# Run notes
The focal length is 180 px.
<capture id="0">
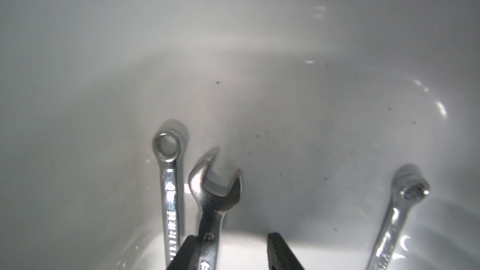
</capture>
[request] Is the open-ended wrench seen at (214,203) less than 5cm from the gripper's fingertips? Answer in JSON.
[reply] {"answer": true}
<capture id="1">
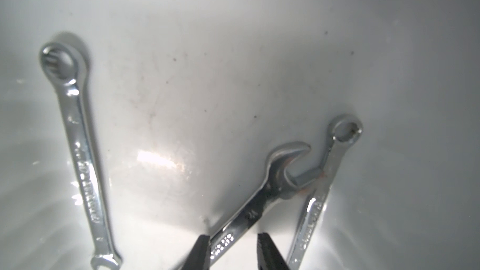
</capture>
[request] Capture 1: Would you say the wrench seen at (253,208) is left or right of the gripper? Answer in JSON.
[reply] {"answer": "right"}
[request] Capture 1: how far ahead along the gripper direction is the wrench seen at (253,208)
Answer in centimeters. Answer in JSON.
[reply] {"answer_cm": 0.7}
